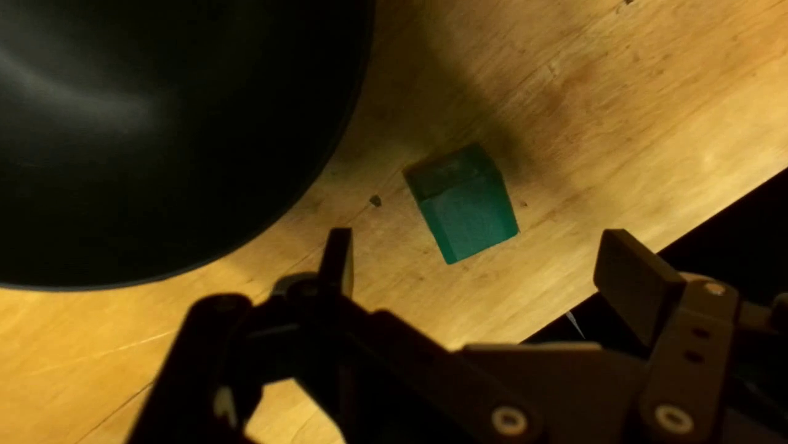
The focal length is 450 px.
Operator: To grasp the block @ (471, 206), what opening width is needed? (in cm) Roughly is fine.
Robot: Close to 4 cm.
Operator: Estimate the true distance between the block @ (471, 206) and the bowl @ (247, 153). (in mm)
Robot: roughly 97 mm
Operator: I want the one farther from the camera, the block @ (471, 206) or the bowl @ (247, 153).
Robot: Looks like the block.
